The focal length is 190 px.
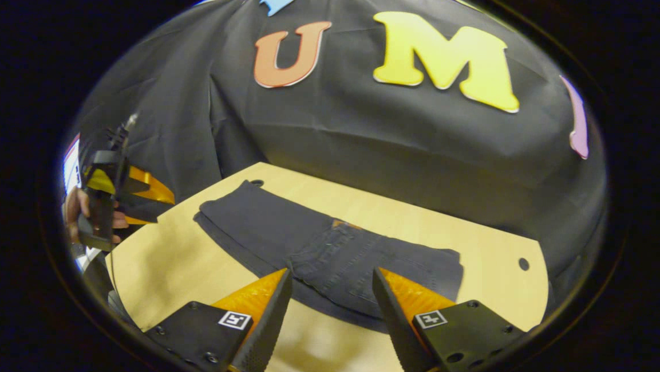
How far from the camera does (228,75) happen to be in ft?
1.765

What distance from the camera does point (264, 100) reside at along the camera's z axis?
22.64 inches

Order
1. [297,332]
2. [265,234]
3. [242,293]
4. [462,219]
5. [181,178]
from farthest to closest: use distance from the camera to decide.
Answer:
[181,178], [462,219], [265,234], [297,332], [242,293]

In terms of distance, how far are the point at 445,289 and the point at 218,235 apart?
0.468 m

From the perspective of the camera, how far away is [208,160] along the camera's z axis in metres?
0.707

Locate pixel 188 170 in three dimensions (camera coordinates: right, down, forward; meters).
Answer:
(-0.726, -0.104, 0.737)

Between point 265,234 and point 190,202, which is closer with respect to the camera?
point 265,234

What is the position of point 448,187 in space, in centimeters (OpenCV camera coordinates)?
(31.8, 0.0, 42.0)

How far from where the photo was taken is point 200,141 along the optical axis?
0.653 m

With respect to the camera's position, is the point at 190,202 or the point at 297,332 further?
the point at 190,202

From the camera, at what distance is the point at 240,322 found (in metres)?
0.056

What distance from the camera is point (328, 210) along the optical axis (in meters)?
0.470

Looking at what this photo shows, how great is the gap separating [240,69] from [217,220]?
0.642 meters

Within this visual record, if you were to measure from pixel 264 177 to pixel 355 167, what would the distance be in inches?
13.08

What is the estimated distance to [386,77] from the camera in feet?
1.250

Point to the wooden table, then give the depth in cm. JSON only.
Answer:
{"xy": [479, 244], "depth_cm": 33.2}

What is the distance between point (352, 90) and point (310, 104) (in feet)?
0.478

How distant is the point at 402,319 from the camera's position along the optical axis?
0.220 ft
